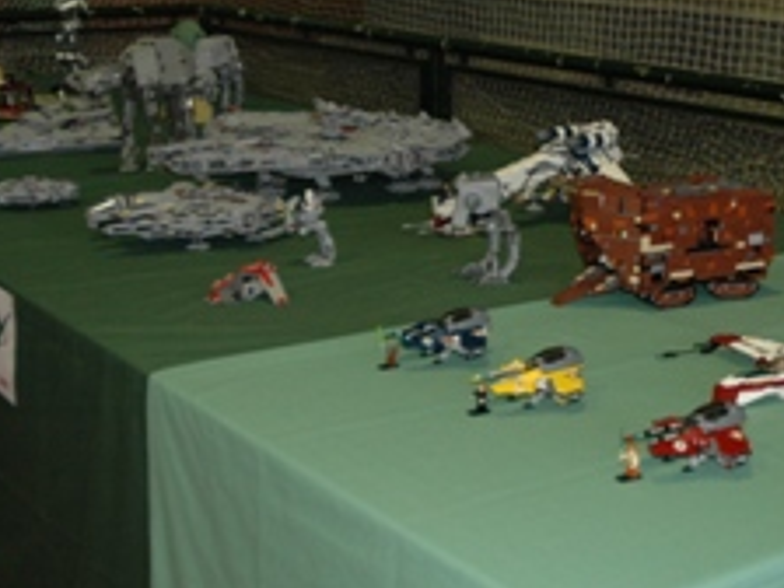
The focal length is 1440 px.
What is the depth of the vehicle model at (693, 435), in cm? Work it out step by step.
Endpoints: (647, 442), (749, 437)
True span ≈ 13.7 cm
Span in pixels = √((749 - 647)² + (442 - 437)²) = 102 px
Depth = focal length · true span / span in pixels = 1440 · 13.7 / 102 = 193.4 cm
